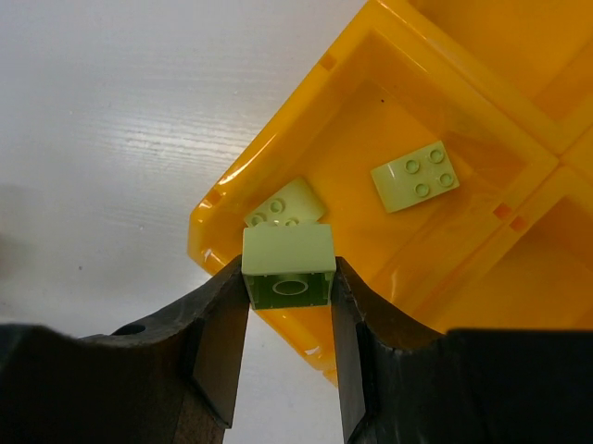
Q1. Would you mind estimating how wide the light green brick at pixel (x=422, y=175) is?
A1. Approximately 2.9 cm.

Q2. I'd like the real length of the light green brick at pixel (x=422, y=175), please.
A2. It measures roughly 4.7 cm.

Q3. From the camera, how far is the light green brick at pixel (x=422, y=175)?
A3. 22.4 cm from the camera.

